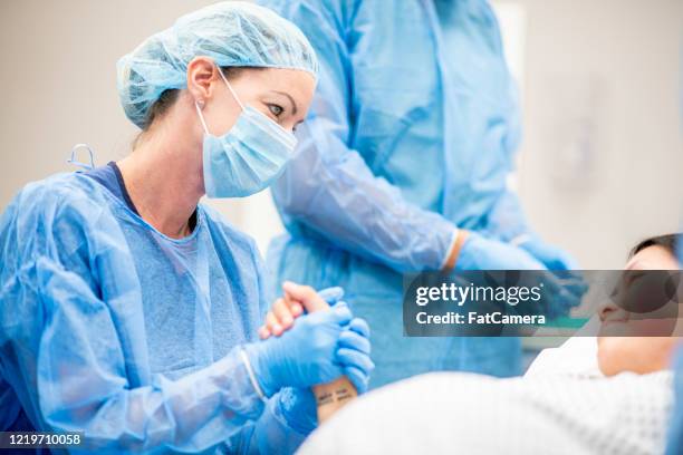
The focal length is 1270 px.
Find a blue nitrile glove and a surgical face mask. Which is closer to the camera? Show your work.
Blue nitrile glove: at (522, 260), depth ≈ 187.0 cm
Surgical face mask: at (244, 153), depth ≈ 150.7 cm
Comparison: 150.7 < 187.0
Closer to the camera: surgical face mask
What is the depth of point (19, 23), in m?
1.660
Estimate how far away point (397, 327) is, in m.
1.858
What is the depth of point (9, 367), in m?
1.417
